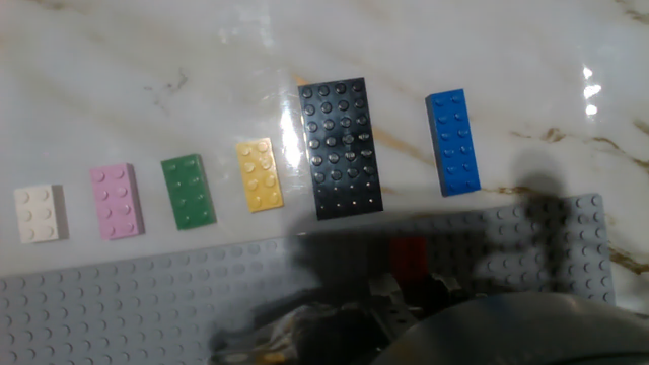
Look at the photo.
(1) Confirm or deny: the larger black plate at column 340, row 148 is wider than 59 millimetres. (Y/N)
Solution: N
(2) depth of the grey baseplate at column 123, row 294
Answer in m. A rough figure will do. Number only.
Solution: 0.21
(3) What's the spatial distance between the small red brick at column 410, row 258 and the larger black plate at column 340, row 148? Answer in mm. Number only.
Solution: 61
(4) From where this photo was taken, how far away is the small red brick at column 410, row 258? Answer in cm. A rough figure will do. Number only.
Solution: 21
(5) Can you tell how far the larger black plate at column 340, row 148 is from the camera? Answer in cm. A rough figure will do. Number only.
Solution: 22
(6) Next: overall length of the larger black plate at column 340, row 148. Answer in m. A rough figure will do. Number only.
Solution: 0.06
